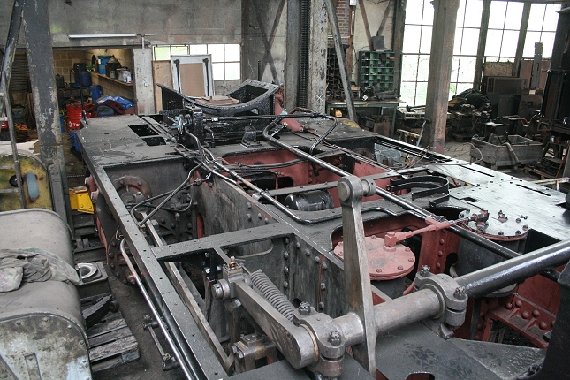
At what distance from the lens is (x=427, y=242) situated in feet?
7.97

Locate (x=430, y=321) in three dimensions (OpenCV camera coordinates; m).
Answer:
(0.48, 0.43, 1.55)

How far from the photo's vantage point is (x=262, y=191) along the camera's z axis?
2822 millimetres

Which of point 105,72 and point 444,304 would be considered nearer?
point 444,304

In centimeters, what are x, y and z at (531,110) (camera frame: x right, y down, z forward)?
(580, -186, 1114)

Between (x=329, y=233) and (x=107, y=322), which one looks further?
(x=107, y=322)

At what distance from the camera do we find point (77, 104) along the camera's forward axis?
10172mm

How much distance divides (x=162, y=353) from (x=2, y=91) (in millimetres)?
3082

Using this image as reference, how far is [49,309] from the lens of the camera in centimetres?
226

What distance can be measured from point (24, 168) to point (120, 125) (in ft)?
3.36

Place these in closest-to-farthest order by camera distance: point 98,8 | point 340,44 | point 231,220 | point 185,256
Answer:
point 185,256
point 231,220
point 340,44
point 98,8

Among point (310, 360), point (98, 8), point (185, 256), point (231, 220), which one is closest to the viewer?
point (310, 360)

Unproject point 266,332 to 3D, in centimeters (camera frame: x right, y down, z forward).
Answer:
(-6, 44, 148)

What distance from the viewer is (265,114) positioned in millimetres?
4742

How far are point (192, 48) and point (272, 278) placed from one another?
9025 mm

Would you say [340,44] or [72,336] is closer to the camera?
[72,336]

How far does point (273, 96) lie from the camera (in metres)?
4.69

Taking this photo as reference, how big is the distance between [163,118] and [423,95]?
33.4 feet

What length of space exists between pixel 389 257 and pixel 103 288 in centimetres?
260

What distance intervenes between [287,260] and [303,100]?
493 cm

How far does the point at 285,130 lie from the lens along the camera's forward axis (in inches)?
187

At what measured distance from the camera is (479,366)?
143cm

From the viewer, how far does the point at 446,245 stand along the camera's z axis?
240 centimetres
